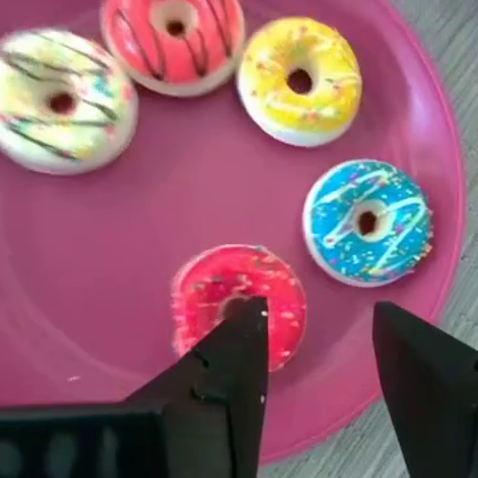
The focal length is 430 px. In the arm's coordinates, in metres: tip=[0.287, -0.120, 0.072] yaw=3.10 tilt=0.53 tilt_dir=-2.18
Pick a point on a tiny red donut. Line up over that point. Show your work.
Tiny red donut: pixel (233, 272)
Where the gripper would land: (253, 302)
Offset right in the image: about -0.013 m
Offset up in the image: about 0.013 m
Image right, in the arm's axes = (cos(yaw), sin(yaw)) = (cos(3.10), sin(3.10)) = (-0.999, 0.042)
Image up, in the arm's axes = (-sin(yaw), cos(yaw)) = (-0.042, -0.999)
Move = offset right * image right + offset up * image up = -0.013 * (-0.999, 0.042) + 0.013 * (-0.042, -0.999) = (0.012, -0.014) m
New position = tip + move = (0.287, -0.120) + (0.012, -0.014) = (0.299, -0.134) m
Length of the move = sqrt(0.012^2 + (-0.014)^2) = 0.018 m
Lined up before the move (within 0.02 m)? 0.018 < 0.02, so yes
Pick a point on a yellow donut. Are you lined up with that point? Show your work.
Yellow donut: pixel (298, 44)
Where the gripper would land: (253, 302)
Offset right in the image: about 0.012 m
Offset up in the image: about 0.108 m
Image right, in the arm's axes = (cos(yaw), sin(yaw)) = (cos(3.10), sin(3.10)) = (-0.999, 0.042)
Image up, in the arm's axes = (-sin(yaw), cos(yaw)) = (-0.042, -0.999)
Move = offset right * image right + offset up * image up = 0.012 * (-0.999, 0.042) + 0.108 * (-0.042, -0.999) = (-0.017, -0.107) m
New position = tip + move = (0.287, -0.120) + (-0.017, -0.107) = (0.270, -0.227) m
Length of the move = sqrt((-0.017)^2 + (-0.107)^2) = 0.108 m
Lined up (within 0.02 m)? 0.108 >= 0.02, so no
